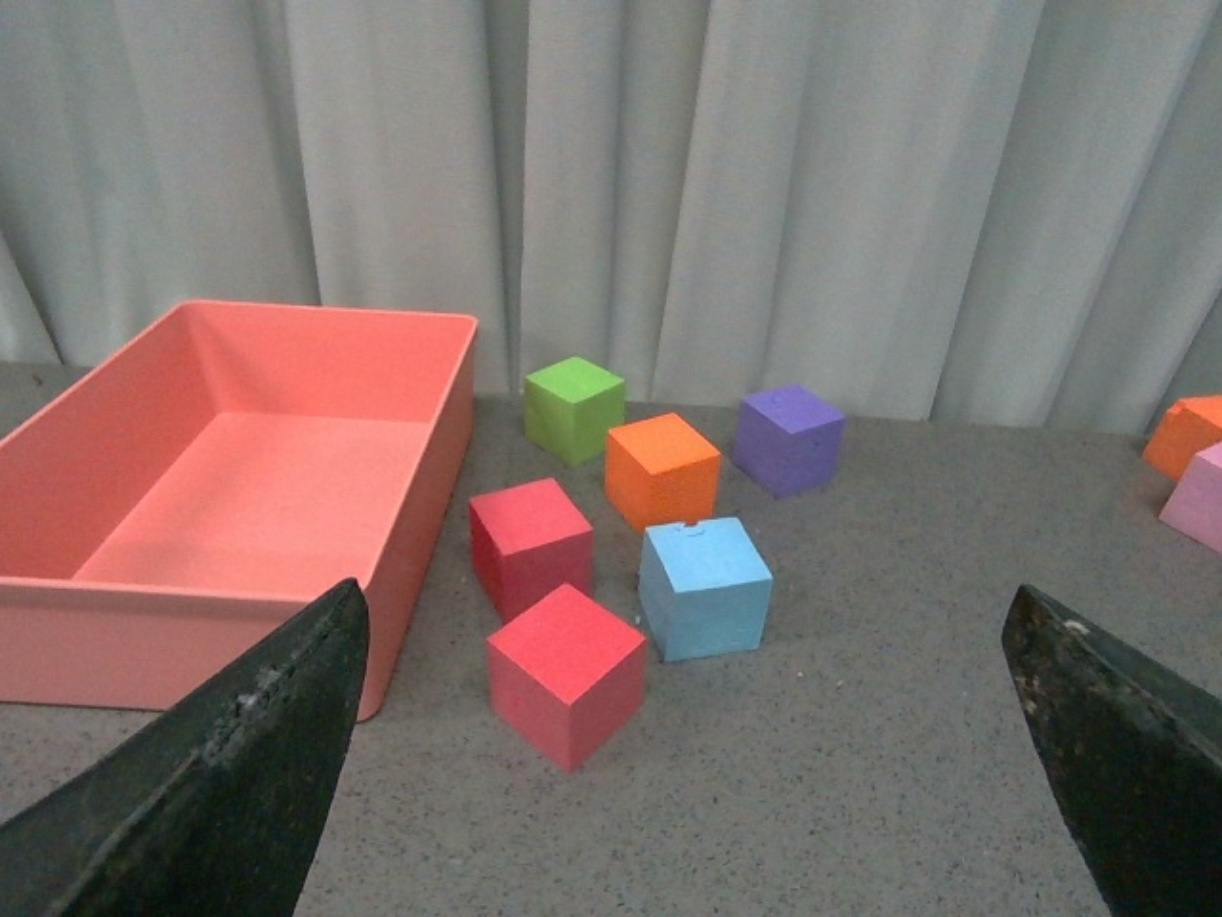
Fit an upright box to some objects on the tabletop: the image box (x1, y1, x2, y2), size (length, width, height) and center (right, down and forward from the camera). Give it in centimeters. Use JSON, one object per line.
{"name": "red cube", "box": [487, 585, 645, 772], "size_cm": [6.2, 6.0, 6.0], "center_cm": [-2.3, 12.1, 40.2]}
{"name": "light blue cube", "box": [640, 518, 773, 663], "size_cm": [6.5, 5.5, 6.1], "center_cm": [5.4, 8.4, 46.6]}

